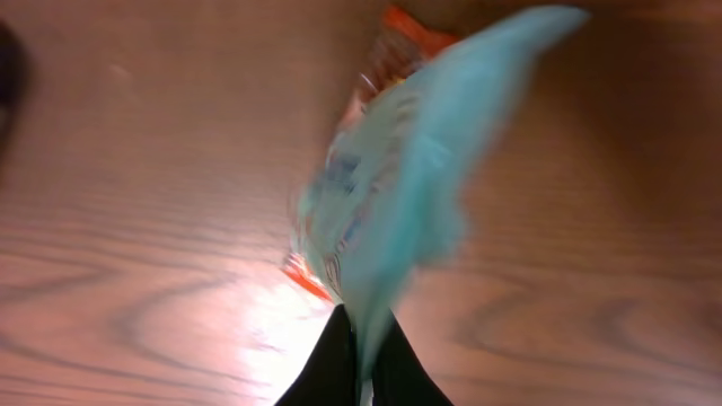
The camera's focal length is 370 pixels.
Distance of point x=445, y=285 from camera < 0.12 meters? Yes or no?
No
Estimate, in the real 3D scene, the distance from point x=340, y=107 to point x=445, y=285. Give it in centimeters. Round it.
14 centimeters
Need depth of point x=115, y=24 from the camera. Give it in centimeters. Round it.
22 centimeters
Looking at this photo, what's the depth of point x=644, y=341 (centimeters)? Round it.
26 centimeters
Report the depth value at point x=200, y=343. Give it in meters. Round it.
0.25 meters
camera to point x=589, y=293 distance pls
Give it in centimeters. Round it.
25 centimeters
